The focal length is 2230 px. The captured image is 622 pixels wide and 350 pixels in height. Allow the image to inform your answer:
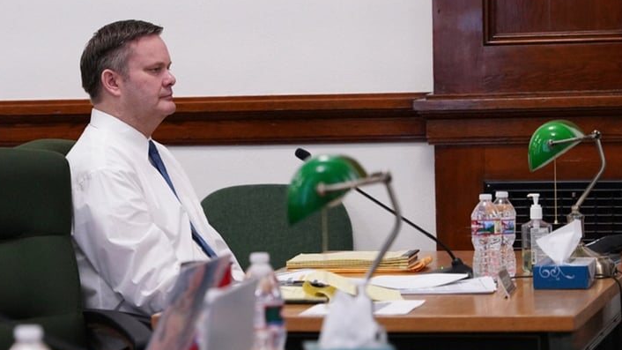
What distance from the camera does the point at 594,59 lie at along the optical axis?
7.61 m

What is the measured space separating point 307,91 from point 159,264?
260 centimetres

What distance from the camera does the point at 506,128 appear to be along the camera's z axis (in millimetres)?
7710

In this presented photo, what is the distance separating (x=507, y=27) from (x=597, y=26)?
315 millimetres

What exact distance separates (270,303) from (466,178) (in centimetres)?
480

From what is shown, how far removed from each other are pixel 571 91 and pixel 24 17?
215 centimetres

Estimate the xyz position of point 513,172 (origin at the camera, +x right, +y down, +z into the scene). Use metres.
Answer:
(0.70, -0.01, 7.76)

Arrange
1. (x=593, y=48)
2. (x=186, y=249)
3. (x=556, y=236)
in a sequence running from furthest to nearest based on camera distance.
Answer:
(x=593, y=48)
(x=186, y=249)
(x=556, y=236)

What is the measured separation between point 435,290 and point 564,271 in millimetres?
286

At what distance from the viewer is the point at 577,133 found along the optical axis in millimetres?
5636

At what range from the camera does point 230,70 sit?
26.8ft

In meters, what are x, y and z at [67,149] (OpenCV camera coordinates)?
(-0.67, -0.07, 6.12)

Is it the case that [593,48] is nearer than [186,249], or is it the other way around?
[186,249]

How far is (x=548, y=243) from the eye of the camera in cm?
508

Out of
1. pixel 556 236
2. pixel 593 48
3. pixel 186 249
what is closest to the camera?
pixel 556 236

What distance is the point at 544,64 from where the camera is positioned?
766 centimetres

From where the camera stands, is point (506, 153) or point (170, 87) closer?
point (170, 87)

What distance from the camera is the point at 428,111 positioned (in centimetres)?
770

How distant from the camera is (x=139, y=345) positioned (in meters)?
4.79

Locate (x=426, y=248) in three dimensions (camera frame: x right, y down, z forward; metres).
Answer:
(0.42, 0.26, 8.06)

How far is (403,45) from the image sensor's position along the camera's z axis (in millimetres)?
7979

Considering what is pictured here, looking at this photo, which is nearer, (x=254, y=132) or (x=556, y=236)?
(x=556, y=236)

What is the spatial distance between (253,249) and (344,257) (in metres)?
1.91
